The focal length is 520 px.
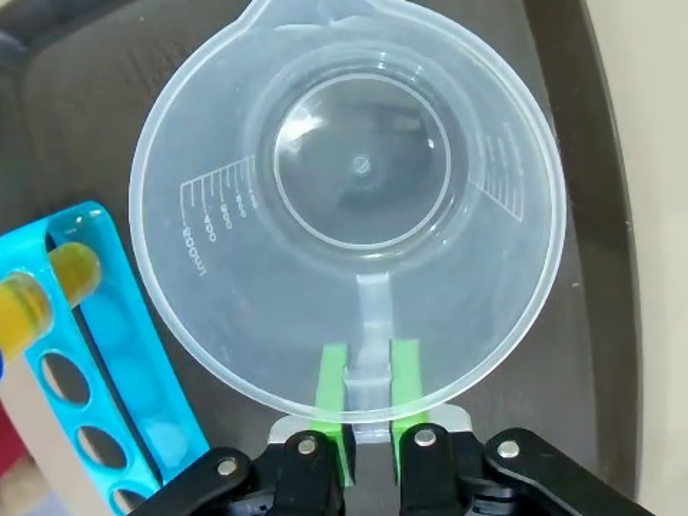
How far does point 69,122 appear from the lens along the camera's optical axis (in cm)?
22.6

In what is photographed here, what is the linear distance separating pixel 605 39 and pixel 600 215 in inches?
3.14

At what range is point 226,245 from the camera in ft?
0.498

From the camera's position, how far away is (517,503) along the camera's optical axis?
9.4cm

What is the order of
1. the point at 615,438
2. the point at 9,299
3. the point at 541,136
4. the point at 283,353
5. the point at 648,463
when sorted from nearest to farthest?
the point at 541,136 < the point at 283,353 < the point at 9,299 < the point at 615,438 < the point at 648,463

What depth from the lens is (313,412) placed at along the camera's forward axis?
0.117 metres

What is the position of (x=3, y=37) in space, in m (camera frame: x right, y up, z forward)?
(-0.169, 0.108, 0.203)

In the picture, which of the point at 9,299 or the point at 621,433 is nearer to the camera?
the point at 9,299

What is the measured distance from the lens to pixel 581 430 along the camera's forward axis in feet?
0.836

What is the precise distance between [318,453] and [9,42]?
9.55 inches

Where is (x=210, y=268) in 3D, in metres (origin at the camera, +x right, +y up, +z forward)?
(-0.036, -0.003, 0.137)

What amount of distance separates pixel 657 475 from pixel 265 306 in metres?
0.280

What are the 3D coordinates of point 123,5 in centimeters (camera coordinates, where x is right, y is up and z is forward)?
(-10.2, 11.7, 20.7)

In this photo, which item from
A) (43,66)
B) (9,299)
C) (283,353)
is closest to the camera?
(283,353)

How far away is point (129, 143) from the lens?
0.227 m

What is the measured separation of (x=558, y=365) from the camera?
24.3cm

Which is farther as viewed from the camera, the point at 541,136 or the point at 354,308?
the point at 354,308

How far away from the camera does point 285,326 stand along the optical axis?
0.150 m

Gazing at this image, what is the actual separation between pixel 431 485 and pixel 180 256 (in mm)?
78

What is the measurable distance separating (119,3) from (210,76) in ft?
0.475

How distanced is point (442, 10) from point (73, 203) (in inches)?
7.81

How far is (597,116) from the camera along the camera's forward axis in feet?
0.606

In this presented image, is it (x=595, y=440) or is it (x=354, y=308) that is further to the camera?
(x=595, y=440)
